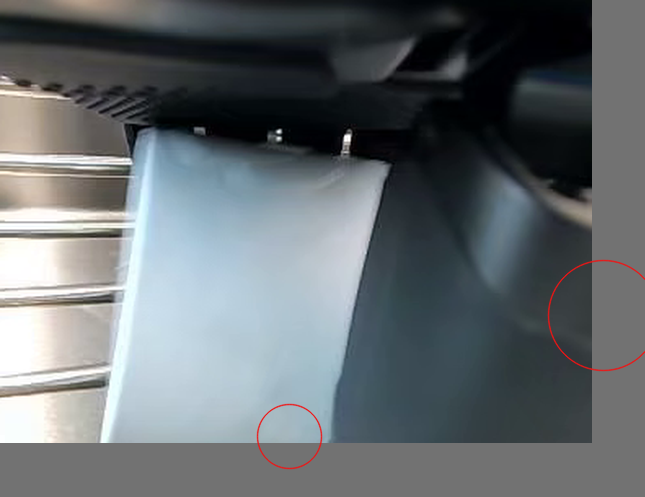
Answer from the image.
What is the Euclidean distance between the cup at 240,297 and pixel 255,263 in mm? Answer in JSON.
{"estimate_mm": 6}
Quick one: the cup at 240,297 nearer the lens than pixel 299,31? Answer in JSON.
{"estimate": false}
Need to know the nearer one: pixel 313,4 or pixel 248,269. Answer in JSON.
{"estimate": "pixel 313,4"}
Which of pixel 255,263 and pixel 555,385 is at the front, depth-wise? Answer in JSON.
{"estimate": "pixel 555,385"}
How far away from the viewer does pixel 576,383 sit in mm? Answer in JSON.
{"estimate_mm": 48}
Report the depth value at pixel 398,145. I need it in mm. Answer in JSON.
{"estimate_mm": 70}
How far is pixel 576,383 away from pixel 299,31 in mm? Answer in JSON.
{"estimate_mm": 43}
